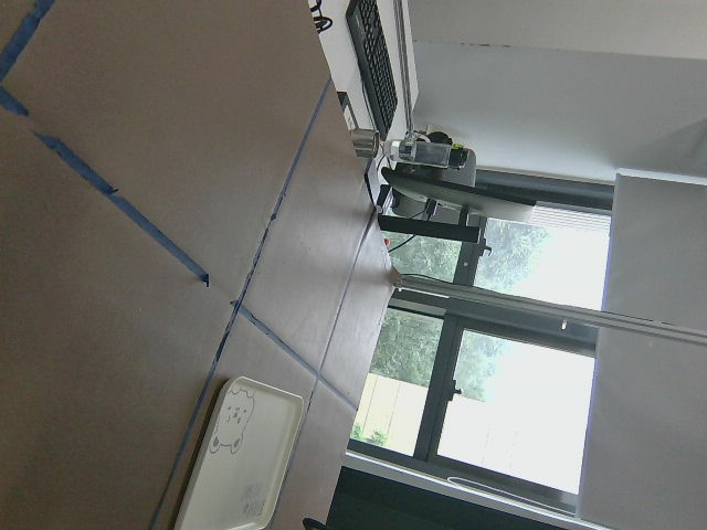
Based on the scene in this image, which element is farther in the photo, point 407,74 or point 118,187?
point 407,74

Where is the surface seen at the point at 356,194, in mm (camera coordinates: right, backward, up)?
(5, -1051, 150)

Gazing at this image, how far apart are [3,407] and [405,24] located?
1382mm

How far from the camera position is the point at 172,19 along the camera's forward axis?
467 mm

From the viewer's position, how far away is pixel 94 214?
1.391 feet

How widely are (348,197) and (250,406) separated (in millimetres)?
447

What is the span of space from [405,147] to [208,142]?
1067 mm

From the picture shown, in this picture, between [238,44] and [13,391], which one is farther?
[238,44]

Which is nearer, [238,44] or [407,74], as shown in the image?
[238,44]

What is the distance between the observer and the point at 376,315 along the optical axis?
1.394m

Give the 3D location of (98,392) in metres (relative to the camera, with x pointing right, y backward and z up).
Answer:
(-0.231, -0.465, -0.113)

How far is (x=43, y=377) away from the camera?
405 mm

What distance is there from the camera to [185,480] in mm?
629

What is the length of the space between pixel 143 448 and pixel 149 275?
18.9 centimetres

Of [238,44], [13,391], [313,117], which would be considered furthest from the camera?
[313,117]

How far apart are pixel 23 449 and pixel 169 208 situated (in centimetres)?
24.3

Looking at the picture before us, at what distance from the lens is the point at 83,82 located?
0.390 meters

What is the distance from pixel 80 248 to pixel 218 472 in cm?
41.3

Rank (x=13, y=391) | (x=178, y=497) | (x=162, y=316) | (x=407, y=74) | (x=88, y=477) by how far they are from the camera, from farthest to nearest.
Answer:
(x=407, y=74) > (x=178, y=497) > (x=162, y=316) > (x=88, y=477) > (x=13, y=391)

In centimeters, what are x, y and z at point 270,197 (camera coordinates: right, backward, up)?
(-11.5, -70.4, 9.7)

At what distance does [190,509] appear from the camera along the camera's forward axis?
2.116 ft

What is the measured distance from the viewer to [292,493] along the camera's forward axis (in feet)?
3.313

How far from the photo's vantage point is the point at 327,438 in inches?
46.10
